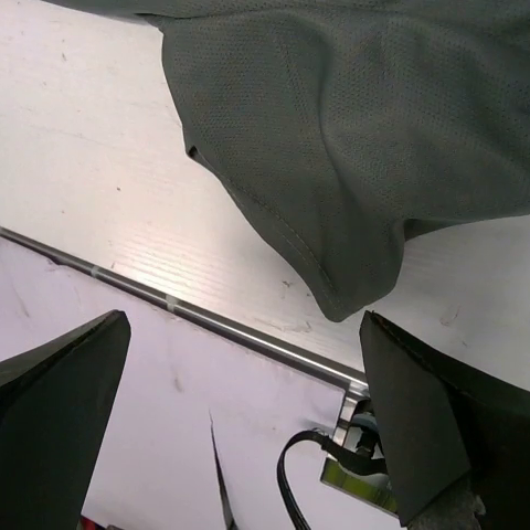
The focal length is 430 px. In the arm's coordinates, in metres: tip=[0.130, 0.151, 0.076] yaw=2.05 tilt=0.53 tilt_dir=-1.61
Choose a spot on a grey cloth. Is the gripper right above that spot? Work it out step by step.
Grey cloth: pixel (357, 122)
Going straight down, the gripper lands at: (312, 237)
Offset right in the picture: about 0.016 m
Offset up in the picture: about 0.056 m
Picture right, in the arm's axes = (cos(yaw), sin(yaw)) = (cos(2.05), sin(2.05)) = (-0.461, 0.887)
Picture up, in the arm's axes = (-sin(yaw), cos(yaw)) = (-0.887, -0.461)
Move = offset right * picture right + offset up * picture up = 0.016 * (-0.461, 0.887) + 0.056 * (-0.887, -0.461) = (-0.057, -0.012) m
Goal = tip + move = (0.130, 0.151) + (-0.057, -0.012) = (0.073, 0.139) m
Distance to move = sqrt((-0.057)^2 + (-0.012)^2) = 0.058 m
Lined up (within 0.02 m)? 0.058 >= 0.02, so no
